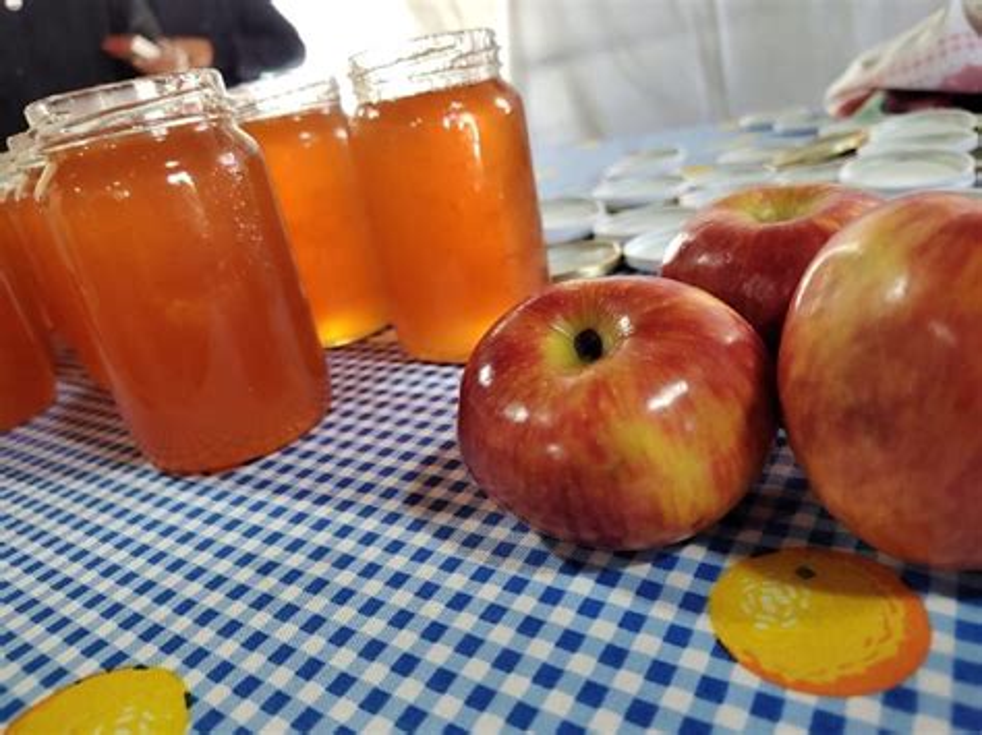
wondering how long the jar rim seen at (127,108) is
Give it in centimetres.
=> It measures roughly 6.5 centimeters.
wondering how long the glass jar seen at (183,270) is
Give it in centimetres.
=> It measures roughly 13.4 centimeters.
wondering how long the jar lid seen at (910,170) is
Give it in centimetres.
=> It measures roughly 6.0 centimeters.
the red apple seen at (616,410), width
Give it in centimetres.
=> About 8.5 centimeters.
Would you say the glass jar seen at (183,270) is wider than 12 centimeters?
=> No
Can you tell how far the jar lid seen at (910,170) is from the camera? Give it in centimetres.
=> I'd say 51.9 centimeters.
